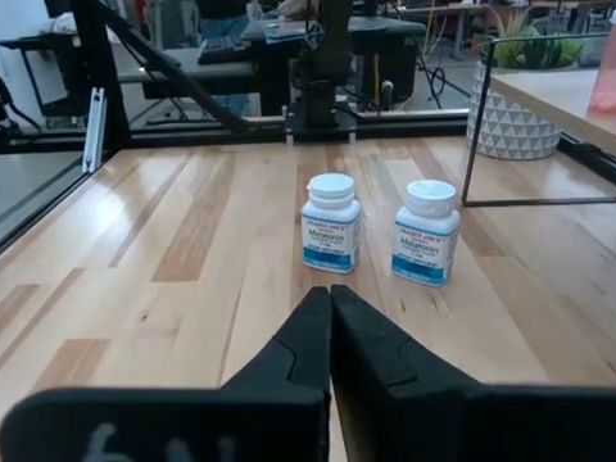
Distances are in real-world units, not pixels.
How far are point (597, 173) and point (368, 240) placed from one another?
36.3cm

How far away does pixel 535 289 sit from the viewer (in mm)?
363

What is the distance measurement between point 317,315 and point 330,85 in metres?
0.660

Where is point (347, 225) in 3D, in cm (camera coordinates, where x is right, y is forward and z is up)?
(3.4, 36.2, 0.5)

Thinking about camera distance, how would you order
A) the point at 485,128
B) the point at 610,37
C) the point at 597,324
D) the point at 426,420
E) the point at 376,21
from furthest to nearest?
the point at 376,21
the point at 485,128
the point at 597,324
the point at 610,37
the point at 426,420

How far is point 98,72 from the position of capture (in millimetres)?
673

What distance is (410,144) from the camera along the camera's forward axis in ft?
2.314

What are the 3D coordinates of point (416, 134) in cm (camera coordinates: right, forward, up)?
(19.0, 74.1, 16.9)

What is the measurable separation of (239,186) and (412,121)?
37.0 centimetres

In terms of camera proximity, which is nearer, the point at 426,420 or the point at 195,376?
the point at 426,420

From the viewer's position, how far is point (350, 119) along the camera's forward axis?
74.9 cm

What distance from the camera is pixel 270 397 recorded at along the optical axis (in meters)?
0.035

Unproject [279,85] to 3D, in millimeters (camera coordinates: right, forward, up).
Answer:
(-86, 1239, 431)

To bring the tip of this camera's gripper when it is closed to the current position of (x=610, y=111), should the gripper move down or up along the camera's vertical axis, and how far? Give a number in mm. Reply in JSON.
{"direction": "up", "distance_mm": 103}

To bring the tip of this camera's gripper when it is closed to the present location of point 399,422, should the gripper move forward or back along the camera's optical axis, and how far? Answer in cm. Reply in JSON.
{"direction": "back", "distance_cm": 5.5}

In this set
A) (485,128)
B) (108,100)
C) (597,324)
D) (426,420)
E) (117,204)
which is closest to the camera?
(426,420)

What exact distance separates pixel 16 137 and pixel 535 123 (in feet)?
2.843

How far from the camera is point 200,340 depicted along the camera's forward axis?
31.6 cm

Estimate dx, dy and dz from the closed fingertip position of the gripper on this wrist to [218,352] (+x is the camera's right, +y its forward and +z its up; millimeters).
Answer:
(-73, 197, -70)

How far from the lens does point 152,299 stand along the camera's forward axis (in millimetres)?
361

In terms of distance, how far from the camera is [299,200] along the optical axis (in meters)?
0.528

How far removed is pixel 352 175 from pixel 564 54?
0.341m

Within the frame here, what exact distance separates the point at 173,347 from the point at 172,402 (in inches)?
11.82

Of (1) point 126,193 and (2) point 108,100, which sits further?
(2) point 108,100

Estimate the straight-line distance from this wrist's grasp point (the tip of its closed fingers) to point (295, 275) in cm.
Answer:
28.2

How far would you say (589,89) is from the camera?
0.361 meters

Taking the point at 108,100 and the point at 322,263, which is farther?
the point at 108,100
